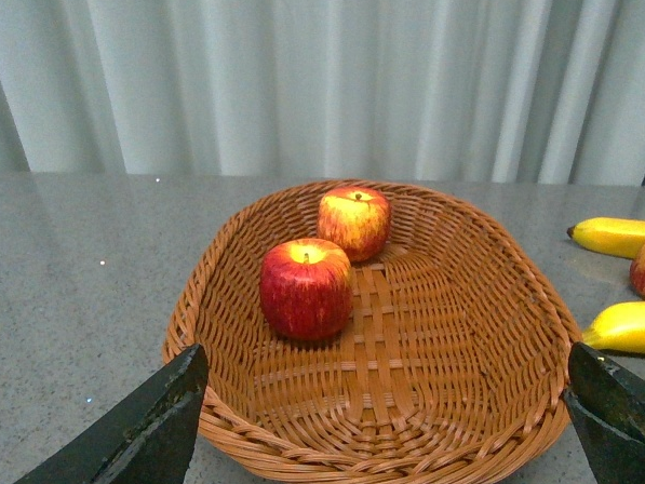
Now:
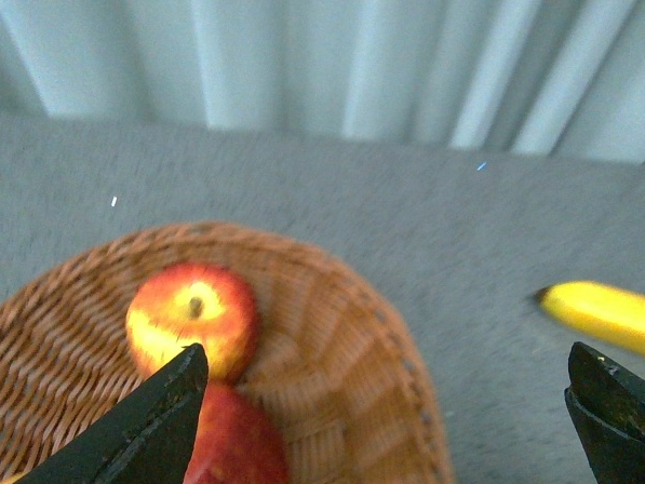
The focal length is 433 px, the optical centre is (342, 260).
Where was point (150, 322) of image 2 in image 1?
[337, 199]
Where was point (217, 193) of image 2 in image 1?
hidden
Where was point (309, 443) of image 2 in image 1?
[428, 284]
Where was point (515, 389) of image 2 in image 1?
[564, 277]
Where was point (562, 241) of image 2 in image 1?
[584, 221]
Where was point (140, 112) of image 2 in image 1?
[277, 177]
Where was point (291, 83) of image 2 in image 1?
[377, 150]
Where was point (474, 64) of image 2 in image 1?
[499, 126]
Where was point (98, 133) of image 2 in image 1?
[253, 184]
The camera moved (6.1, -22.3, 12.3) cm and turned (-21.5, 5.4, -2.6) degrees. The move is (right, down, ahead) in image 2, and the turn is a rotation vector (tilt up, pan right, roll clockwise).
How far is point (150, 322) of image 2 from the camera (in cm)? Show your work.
Same point in image 1: (337, 199)
Lens distortion: small
With the camera's turn undone = (337, 199) rotated by (21.5, -5.4, 2.6) degrees = (299, 13)
Shift in y = 13 − 322 = -309 px
Pixels from centre = 13 − 260 = -247 px
Depth = (focal length × move down − pixels from centre × move ahead) / shift = (433 × (-22.3) − (-247) × 12.3) / (-309) = (-9655.9 − (-3038.1)) / (-309) = -6617.8 / (-309) = 21.4 cm
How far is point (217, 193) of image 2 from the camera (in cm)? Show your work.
Same point in image 1: hidden, so can't triangulate
Depth ≈ 38.3 cm
